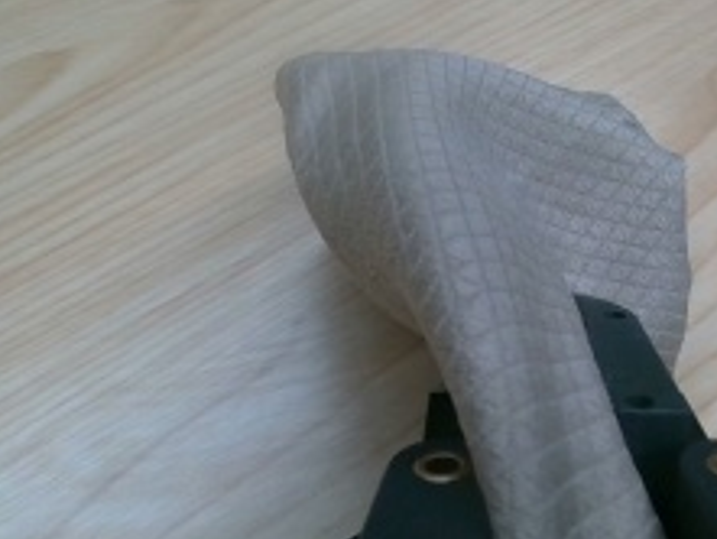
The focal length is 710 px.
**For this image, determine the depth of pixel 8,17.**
188 millimeters

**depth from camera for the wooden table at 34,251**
154 millimeters

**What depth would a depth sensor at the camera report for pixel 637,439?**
77 millimeters

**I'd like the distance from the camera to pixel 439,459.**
77 millimeters

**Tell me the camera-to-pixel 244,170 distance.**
165 millimeters

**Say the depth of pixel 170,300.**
148 millimeters

